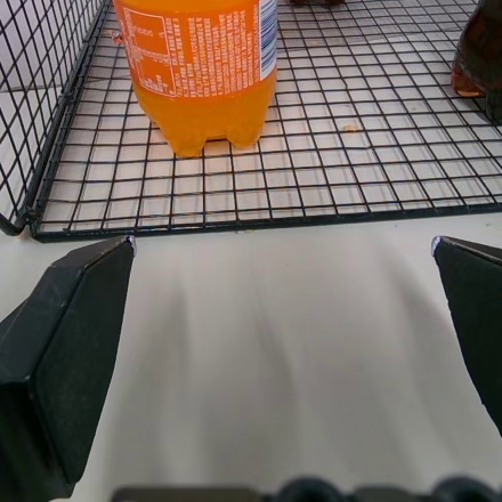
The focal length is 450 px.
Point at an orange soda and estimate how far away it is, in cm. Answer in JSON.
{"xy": [196, 14], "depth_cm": 15.5}
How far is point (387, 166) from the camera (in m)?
0.197
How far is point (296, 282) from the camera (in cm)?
15.6
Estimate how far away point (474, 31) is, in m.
0.200
